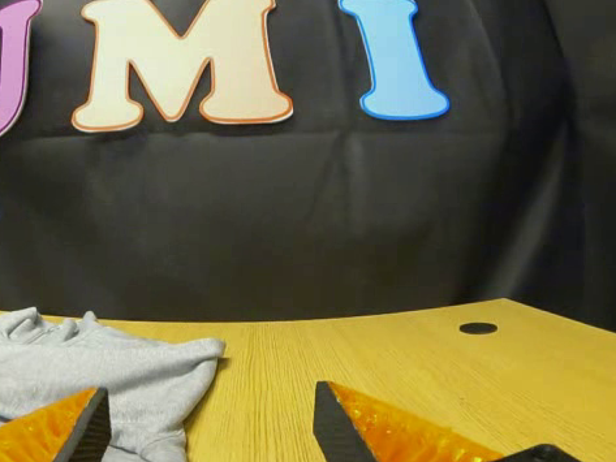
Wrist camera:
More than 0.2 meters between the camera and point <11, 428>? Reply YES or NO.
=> NO
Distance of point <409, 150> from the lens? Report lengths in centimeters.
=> 67
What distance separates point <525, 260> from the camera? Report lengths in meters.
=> 0.72
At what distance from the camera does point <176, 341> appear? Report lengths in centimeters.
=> 53
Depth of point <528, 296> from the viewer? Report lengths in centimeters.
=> 73
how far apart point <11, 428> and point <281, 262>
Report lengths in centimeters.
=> 57
